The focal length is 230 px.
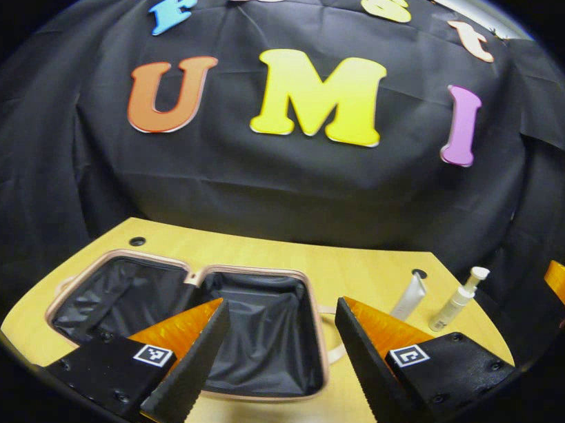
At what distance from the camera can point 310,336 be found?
0.27 metres

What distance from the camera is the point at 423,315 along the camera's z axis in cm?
35.2

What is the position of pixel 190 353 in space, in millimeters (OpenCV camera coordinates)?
(-41, 71, 72)

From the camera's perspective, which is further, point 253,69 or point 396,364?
point 253,69

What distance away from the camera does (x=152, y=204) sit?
0.62m

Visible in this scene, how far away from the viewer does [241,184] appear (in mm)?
575

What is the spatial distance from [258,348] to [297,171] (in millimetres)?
452

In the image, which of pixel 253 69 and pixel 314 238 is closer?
pixel 253 69

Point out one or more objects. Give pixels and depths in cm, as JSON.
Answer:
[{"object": "tube", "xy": [410, 296], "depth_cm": 28.5}, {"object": "open suitcase", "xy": [262, 344], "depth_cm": 27.9}, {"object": "wooden table", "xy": [276, 262], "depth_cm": 53.7}]

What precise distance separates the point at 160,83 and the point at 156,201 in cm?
42.5

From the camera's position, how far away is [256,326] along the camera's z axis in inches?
12.49

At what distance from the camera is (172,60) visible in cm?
46.2

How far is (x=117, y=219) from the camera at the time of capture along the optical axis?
0.66 metres

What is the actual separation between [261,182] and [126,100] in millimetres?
571

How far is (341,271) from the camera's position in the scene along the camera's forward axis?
1.704ft

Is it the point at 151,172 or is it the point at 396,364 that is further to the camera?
the point at 151,172

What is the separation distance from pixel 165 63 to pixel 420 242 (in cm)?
106.2

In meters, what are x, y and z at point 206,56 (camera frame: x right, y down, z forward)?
(-0.224, -0.507, 0.459)
